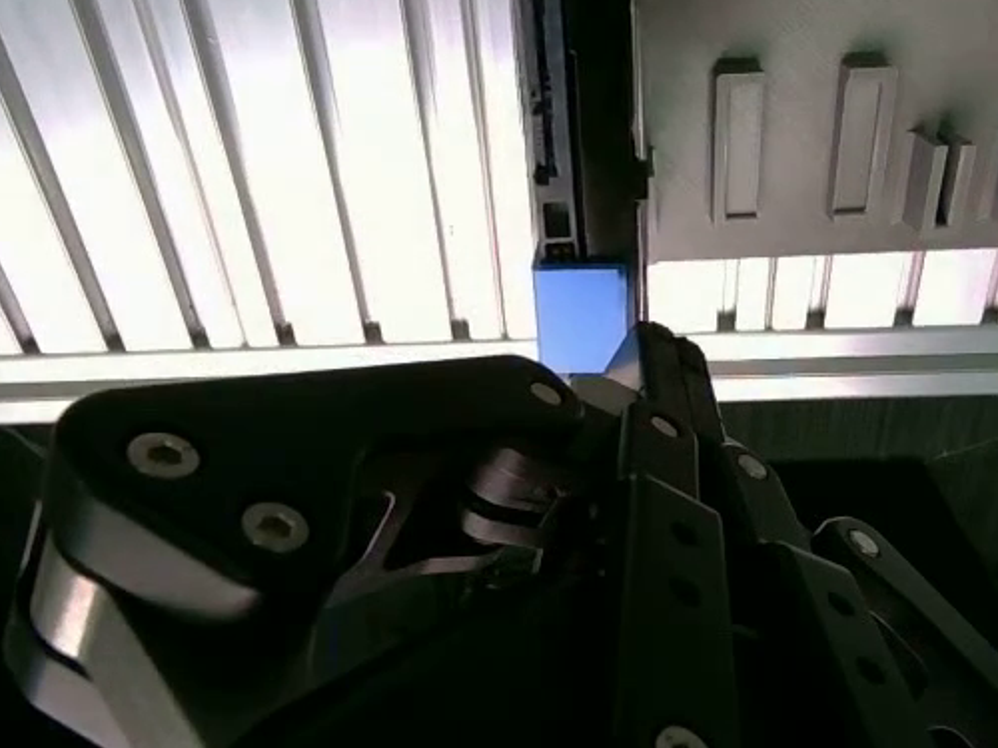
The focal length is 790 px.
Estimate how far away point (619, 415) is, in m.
0.12
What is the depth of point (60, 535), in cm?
7.3
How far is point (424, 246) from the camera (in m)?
0.33
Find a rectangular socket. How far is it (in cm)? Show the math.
Pixel: (869, 82)
Edge pixels: (856, 214), (870, 63)
Size in the image = √((870 − 856)² + (214 − 63)²) = 152 px
True size ≈ 5.5 cm
Depth = focal length × true size / size in the image = 790 × 5.5 / 152 = 28.6 cm
